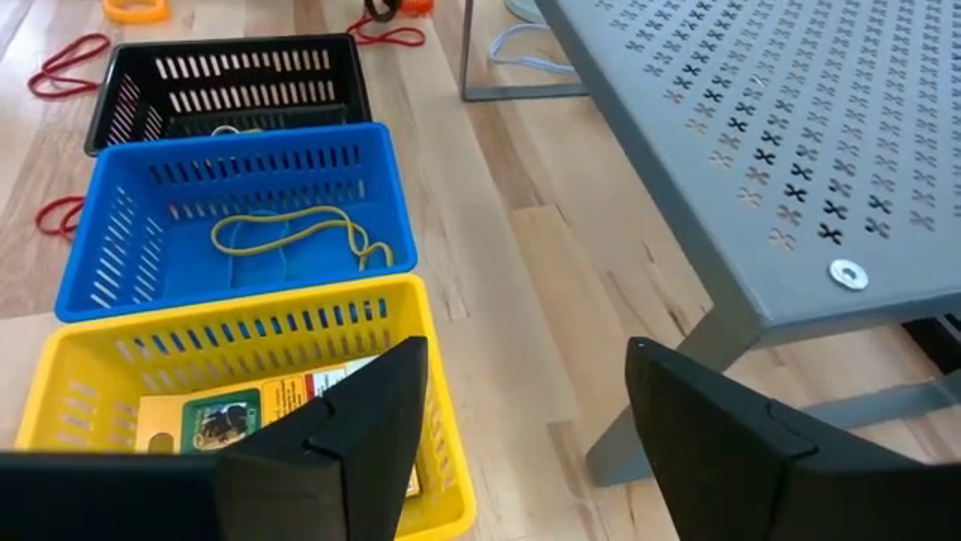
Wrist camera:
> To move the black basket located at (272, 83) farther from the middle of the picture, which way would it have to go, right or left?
left
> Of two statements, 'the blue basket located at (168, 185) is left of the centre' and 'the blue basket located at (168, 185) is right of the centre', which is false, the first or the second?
the second
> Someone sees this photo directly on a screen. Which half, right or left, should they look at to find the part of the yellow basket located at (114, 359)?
left
